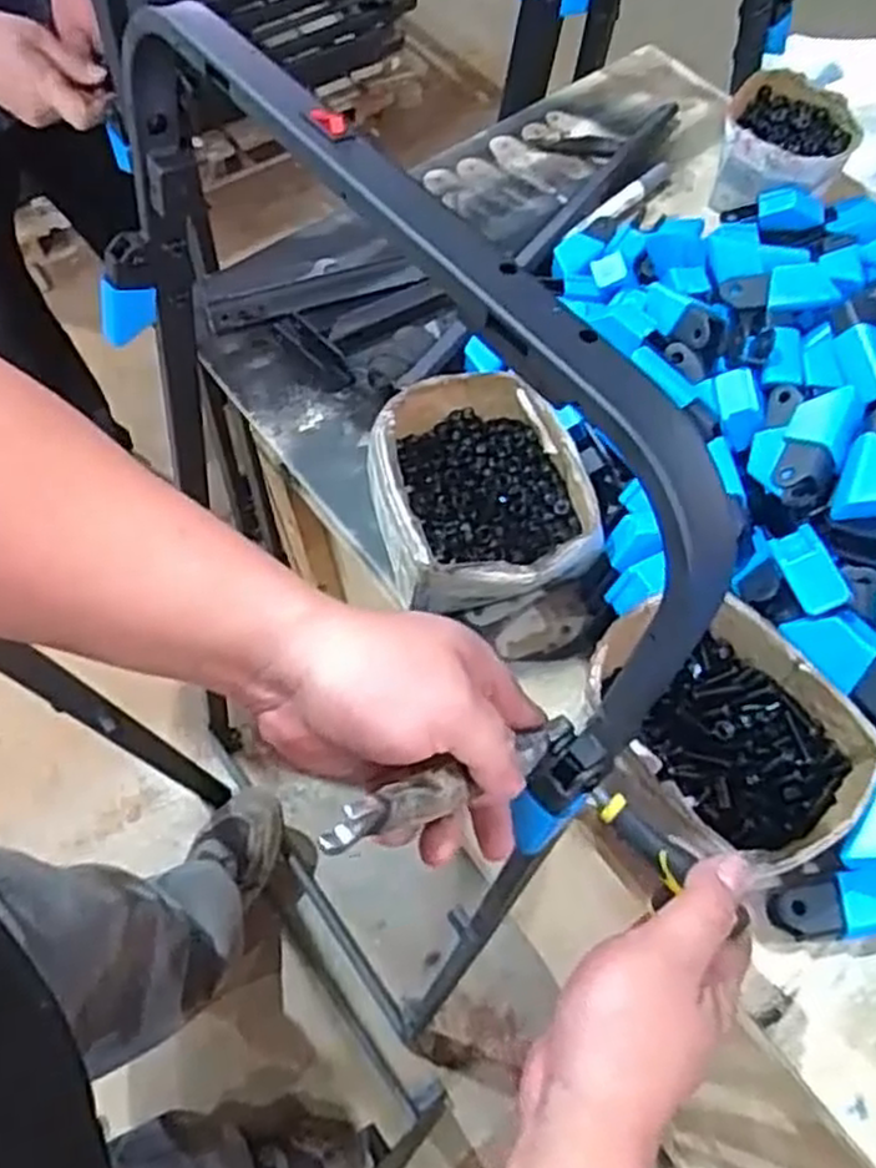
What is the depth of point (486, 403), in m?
0.604
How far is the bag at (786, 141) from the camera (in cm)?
86.0
